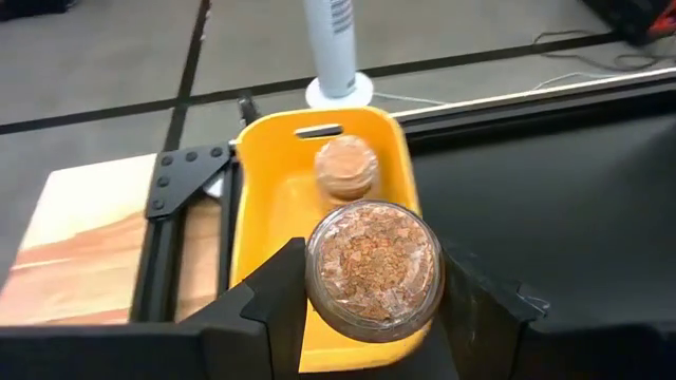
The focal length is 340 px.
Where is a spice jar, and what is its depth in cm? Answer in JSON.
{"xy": [372, 265], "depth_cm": 9.0}
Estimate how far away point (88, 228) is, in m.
0.270
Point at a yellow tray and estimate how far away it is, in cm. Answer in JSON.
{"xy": [259, 201], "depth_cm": 23.6}
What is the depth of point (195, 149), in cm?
27.2
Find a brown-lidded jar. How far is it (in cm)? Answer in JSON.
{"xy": [348, 167], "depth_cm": 20.4}
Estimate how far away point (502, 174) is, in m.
0.260
